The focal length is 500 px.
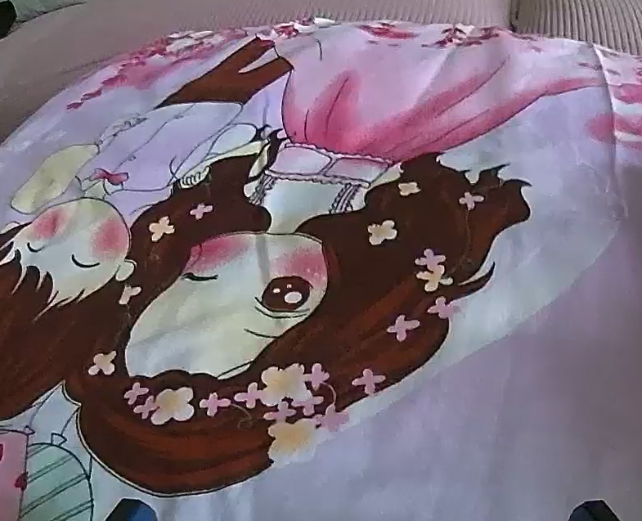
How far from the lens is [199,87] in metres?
0.33

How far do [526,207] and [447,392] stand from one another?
0.323 feet

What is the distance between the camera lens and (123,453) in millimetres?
157

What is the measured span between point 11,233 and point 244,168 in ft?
0.48

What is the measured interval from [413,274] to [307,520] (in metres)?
0.10

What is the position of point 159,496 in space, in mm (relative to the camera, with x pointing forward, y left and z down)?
(144, 54, 74)

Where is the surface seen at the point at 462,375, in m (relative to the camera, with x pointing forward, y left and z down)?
(0.157, -0.046, 0.037)

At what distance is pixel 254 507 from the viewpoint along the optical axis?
0.14m

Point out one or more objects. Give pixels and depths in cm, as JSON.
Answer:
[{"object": "cartoon blanket", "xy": [362, 375], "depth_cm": 16.4}]

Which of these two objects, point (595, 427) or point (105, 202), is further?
point (105, 202)

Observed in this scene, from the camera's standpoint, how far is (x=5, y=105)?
65.9 cm

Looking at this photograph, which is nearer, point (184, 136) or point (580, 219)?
point (580, 219)

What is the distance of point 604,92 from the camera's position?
0.27 meters

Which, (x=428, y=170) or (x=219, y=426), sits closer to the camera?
(x=219, y=426)

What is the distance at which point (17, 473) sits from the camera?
0.515 feet

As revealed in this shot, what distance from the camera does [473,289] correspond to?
180mm

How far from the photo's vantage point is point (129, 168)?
271mm

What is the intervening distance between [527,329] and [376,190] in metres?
0.10
